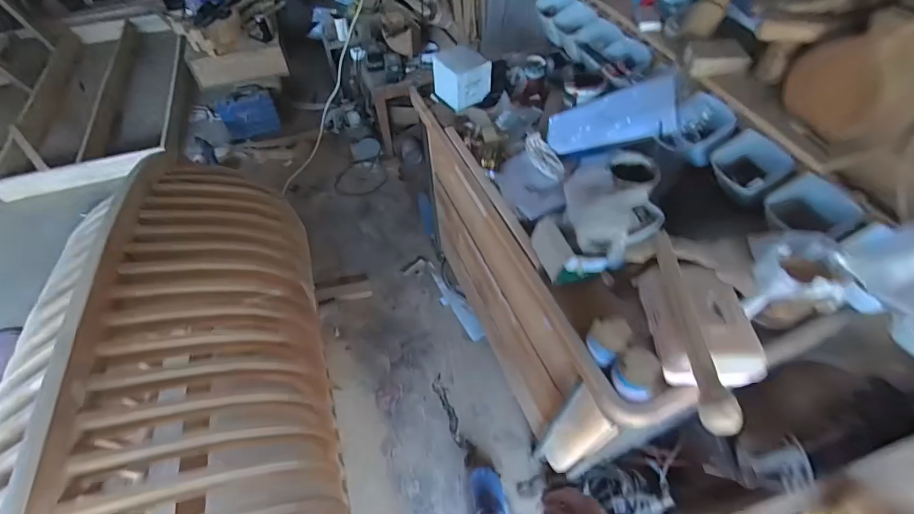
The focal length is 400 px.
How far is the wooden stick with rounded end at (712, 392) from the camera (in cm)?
65.5
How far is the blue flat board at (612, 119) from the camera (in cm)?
97.3
